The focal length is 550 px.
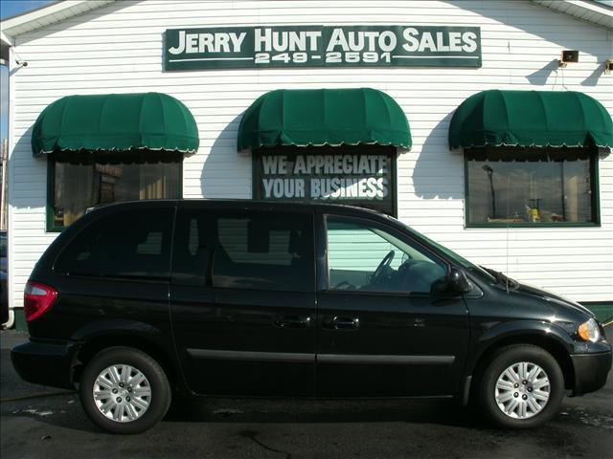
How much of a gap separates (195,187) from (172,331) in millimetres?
5175

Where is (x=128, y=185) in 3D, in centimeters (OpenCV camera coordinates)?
(-301, -75, 941)

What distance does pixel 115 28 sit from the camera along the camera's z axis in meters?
9.38

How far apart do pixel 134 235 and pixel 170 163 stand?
4974 millimetres

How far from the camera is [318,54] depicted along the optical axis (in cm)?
922

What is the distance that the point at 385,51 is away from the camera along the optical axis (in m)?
9.22

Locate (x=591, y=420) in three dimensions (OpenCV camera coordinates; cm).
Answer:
(246, 165, 479)

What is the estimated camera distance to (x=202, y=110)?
923 cm

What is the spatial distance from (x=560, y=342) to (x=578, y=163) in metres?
5.91

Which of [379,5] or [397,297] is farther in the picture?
[379,5]

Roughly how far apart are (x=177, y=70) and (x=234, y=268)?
19.5 feet

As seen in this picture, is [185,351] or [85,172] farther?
[85,172]

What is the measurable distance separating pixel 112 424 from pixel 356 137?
5401 mm

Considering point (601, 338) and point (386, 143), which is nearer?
point (601, 338)

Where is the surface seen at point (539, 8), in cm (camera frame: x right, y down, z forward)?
(392, -372, 932)

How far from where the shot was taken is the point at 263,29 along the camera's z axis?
9273 mm

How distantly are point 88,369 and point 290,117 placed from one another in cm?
520

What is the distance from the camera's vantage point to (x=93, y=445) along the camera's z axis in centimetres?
428

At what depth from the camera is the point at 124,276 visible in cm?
442

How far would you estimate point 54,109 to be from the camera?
8.76 meters

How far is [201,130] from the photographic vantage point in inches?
362
